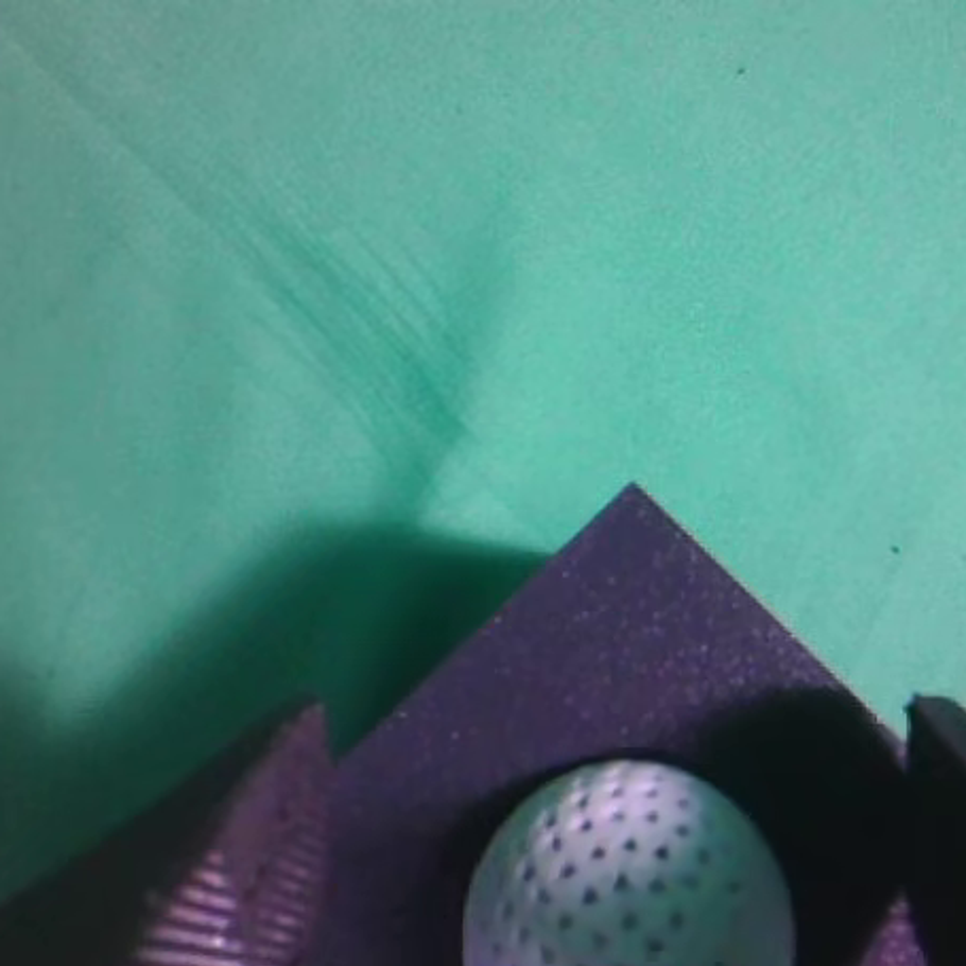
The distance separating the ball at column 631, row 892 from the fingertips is 0.023 m.
